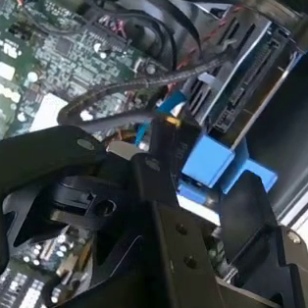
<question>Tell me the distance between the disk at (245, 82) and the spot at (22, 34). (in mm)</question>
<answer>212 mm</answer>
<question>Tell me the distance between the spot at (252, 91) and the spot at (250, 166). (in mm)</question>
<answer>43 mm</answer>
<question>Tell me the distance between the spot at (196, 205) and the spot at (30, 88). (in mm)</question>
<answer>203 mm</answer>
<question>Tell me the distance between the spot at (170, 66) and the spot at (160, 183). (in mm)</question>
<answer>239 mm</answer>
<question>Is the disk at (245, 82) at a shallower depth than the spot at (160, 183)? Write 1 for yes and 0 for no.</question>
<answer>0</answer>
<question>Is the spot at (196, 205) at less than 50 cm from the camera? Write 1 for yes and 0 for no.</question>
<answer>1</answer>
